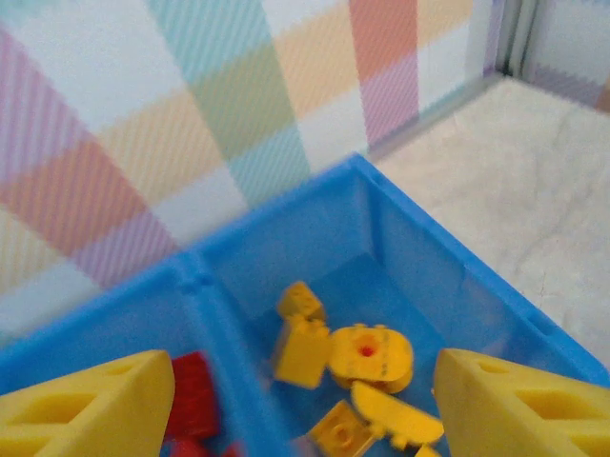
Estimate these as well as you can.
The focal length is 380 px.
Looking at this photo, is the yellow legos @ x=357, y=357 or the surface at x=320, y=55 farther from where the picture was taken?
the surface at x=320, y=55
Range to the red lego @ x=195, y=390?
27.9 cm
Let me check the distance from the red lego @ x=195, y=390 to the yellow legos @ x=357, y=357.
12.4 cm
What's the z-distance of the surface at x=254, y=354 from the camera?
23.5 cm
Is the surface at x=81, y=78 in excess of 17 cm from the lens?
yes
how far the surface at x=274, y=443 from the surface at x=254, y=354
6.5 cm
